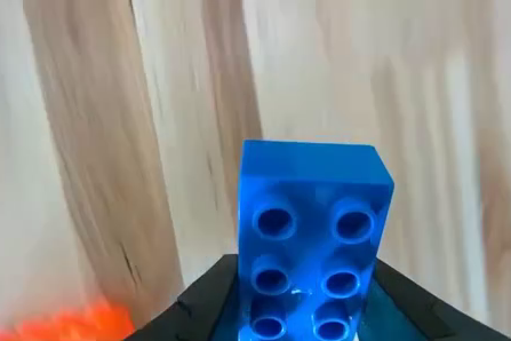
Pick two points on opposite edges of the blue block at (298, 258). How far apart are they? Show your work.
Actual span ≈ 3.1 cm
Endpoints: (239, 257), (374, 261)
Apparent span = √((374 − 239)² + (261 − 257)²) = 135 px
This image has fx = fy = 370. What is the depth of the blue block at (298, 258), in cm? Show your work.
Depth = focal length × actual span ÷ apparent span = 370 × 3.1 ÷ 135 = 8.5 cm
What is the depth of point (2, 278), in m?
0.163
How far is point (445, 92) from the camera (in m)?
0.155
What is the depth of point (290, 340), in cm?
9.7
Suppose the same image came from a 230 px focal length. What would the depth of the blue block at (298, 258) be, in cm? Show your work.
Depth = focal length × actual span ÷ apparent span = 230 × 3.1 ÷ 135 = 5.3 cm
